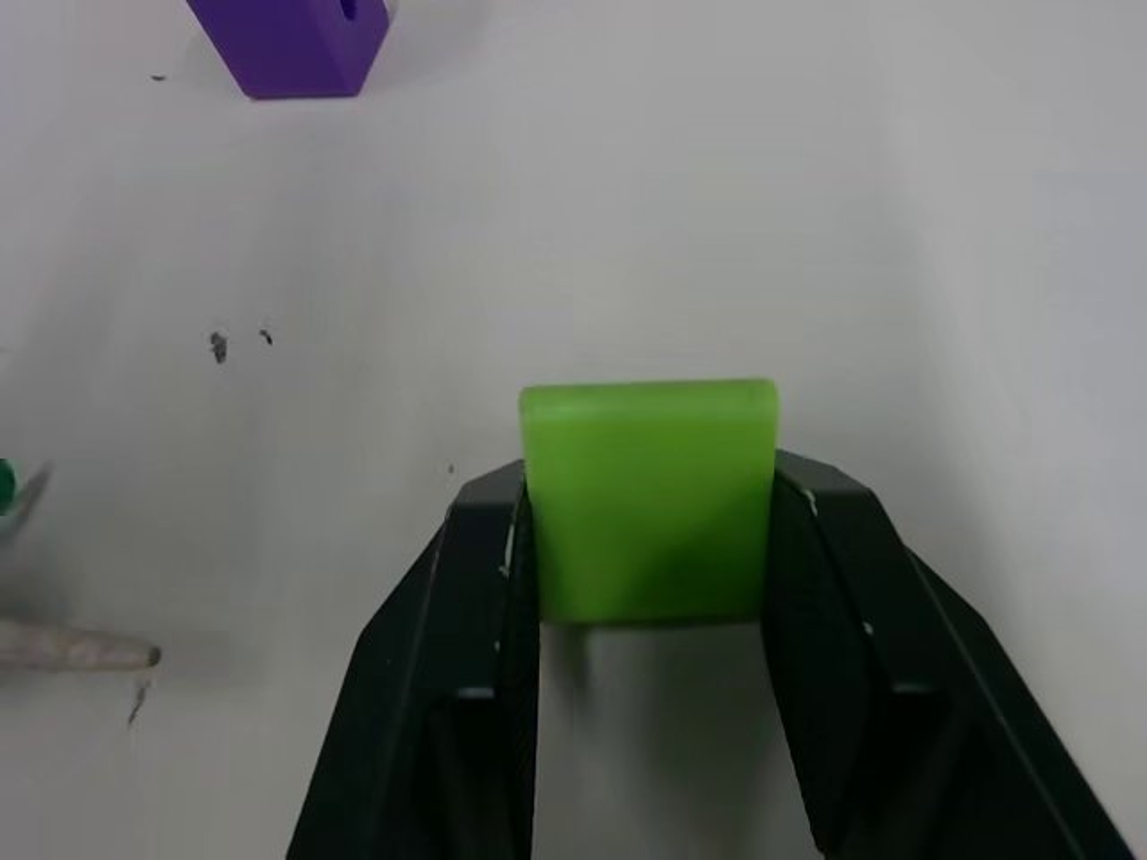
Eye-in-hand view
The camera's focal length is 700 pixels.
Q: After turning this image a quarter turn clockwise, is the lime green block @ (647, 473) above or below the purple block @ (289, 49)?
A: Below.
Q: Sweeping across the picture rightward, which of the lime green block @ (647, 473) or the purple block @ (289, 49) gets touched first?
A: The purple block.
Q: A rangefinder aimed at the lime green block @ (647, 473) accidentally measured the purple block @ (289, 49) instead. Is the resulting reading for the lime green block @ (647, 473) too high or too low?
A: Too high.
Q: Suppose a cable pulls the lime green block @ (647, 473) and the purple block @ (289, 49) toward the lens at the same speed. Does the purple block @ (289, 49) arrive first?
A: No.
